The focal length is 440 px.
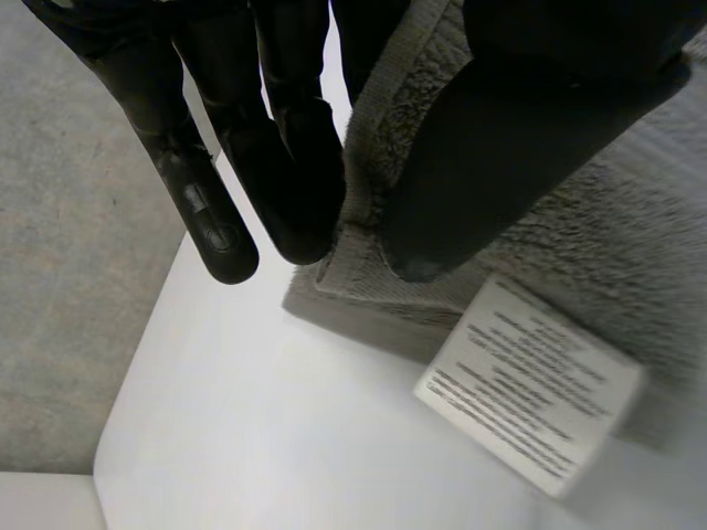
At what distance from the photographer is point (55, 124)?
518 millimetres

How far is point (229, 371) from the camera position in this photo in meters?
0.39

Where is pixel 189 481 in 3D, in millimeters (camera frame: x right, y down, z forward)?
(-143, 185, 373)

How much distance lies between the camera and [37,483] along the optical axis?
0.52 metres

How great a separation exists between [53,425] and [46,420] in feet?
0.04

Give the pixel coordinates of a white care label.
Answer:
[529, 382]

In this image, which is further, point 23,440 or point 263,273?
point 23,440

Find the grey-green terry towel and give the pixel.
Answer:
(629, 242)

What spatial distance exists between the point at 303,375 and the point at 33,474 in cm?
46.1

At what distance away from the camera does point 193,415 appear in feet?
1.34

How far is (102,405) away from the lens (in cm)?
58.8

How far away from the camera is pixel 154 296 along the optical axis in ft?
2.00

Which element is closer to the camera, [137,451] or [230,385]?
[230,385]

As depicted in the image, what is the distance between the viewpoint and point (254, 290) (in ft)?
1.33

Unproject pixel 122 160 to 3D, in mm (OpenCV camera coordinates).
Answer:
(-306, -142, 566)

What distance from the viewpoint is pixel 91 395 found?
579 mm

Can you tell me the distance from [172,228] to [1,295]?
0.694 ft

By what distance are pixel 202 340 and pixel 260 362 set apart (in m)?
0.13

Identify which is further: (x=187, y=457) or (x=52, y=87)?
(x=52, y=87)
